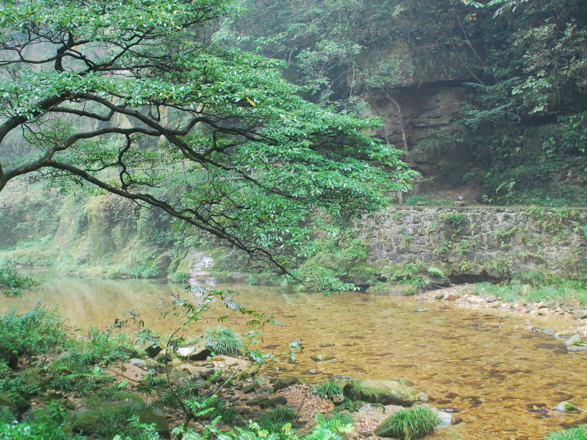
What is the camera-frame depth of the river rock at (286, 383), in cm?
658.2
